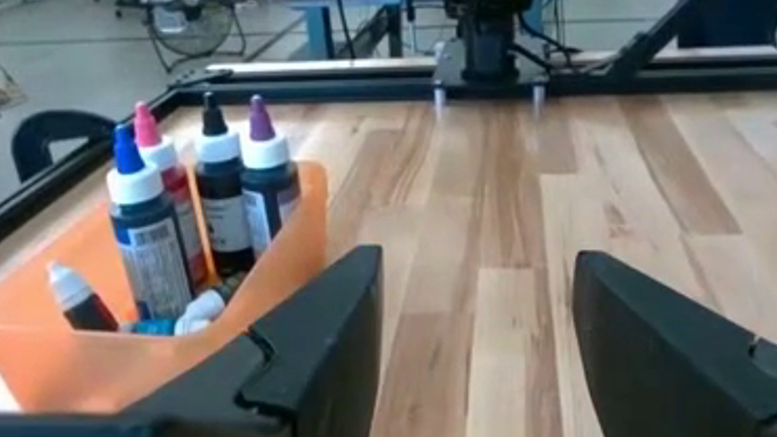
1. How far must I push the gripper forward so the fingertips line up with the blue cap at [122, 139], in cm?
25.0 centimeters
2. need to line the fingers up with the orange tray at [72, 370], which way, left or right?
left
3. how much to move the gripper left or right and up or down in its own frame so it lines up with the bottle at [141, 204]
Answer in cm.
16.7 centimeters to the left, 9.0 centimeters down
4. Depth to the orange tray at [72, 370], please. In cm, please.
30.1 centimeters
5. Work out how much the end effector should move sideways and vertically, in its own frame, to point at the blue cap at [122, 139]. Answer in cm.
17.5 centimeters to the left, 5.6 centimeters down
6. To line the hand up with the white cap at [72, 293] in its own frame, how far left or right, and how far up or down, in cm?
19.1 centimeters to the left, 12.1 centimeters down
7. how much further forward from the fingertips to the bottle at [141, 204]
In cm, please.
24.2 centimeters
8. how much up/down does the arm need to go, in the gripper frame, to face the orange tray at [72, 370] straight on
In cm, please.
13.3 centimeters down
